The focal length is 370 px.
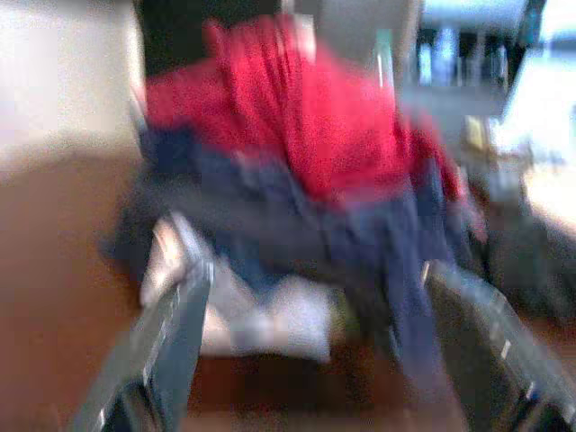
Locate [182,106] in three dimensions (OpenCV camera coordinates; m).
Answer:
(-0.086, -0.085, 0.286)

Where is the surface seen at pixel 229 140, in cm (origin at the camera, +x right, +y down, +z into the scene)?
(-4.8, -5.7, 28.1)

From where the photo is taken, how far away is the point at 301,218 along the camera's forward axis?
0.261 meters

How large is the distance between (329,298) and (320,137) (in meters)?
0.117

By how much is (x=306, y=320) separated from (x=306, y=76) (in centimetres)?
18.5

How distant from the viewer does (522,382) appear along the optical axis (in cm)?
6.6

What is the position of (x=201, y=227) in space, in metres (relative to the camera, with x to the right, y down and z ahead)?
(-0.061, 0.008, 0.246)

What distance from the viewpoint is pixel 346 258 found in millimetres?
238

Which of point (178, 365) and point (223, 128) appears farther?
point (223, 128)

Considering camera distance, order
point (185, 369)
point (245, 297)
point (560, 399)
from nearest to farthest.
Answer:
point (560, 399) < point (185, 369) < point (245, 297)

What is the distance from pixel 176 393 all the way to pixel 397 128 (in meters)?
0.276

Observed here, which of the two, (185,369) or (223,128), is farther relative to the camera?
(223,128)

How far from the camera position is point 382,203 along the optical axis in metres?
0.265

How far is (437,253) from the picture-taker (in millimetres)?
280

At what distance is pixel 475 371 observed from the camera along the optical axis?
3.18 inches

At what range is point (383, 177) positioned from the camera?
28.3cm

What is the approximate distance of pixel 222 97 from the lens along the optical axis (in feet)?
0.922

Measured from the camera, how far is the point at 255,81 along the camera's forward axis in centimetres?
28.4

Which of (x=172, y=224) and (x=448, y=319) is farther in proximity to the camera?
(x=172, y=224)

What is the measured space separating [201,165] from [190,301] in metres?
0.206

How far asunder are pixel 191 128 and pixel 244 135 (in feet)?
0.146

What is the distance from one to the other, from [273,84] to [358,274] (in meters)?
0.158

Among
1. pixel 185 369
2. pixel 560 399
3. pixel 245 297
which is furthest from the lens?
pixel 245 297
